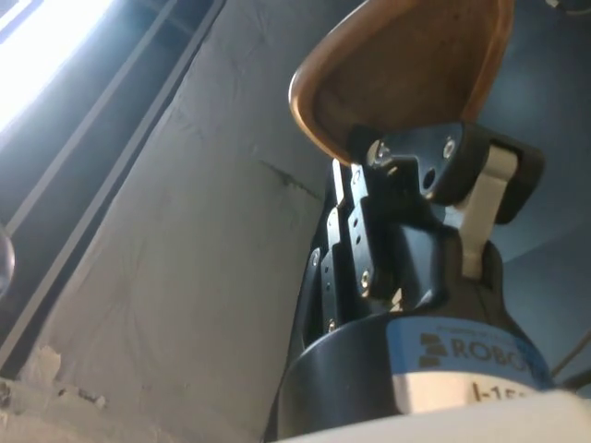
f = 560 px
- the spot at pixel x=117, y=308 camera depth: 1.77 m
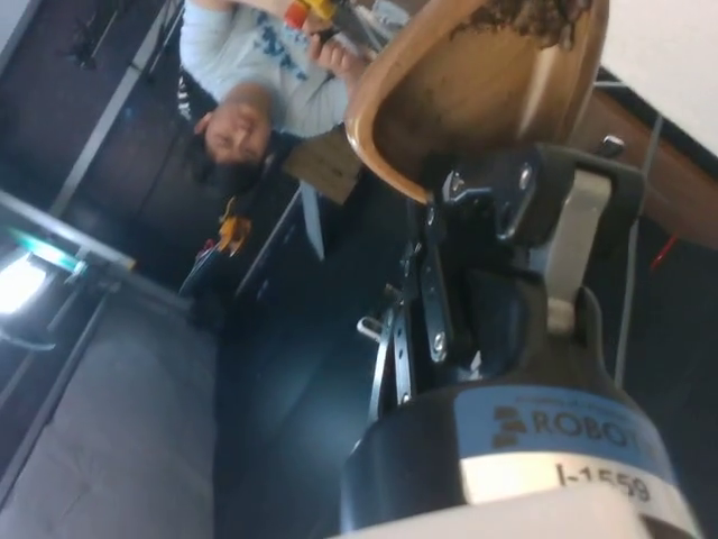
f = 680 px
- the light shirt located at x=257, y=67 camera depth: 1.82 m
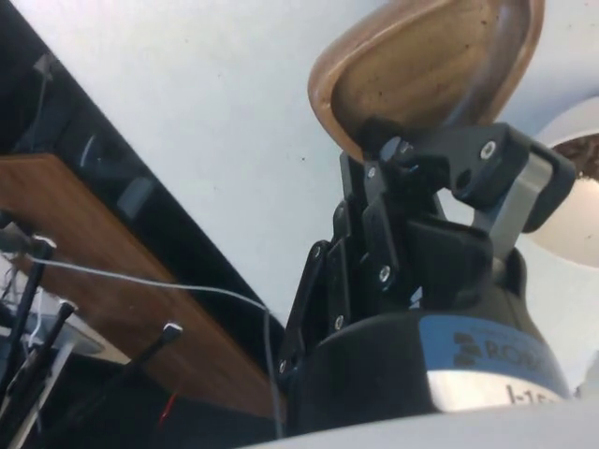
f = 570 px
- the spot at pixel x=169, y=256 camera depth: 0.80 m
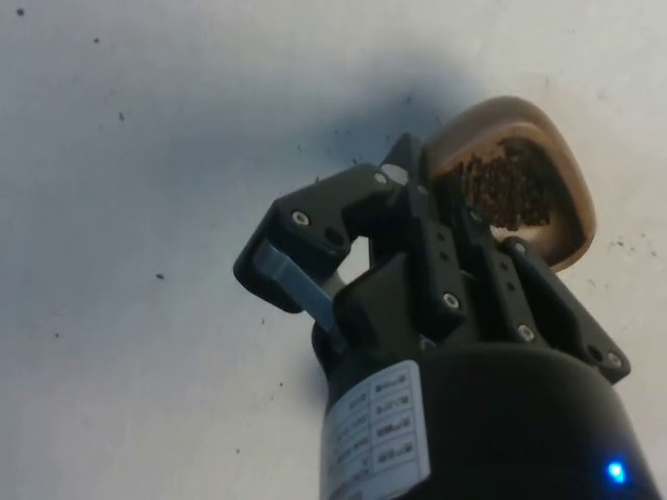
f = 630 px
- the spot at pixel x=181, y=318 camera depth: 0.37 m
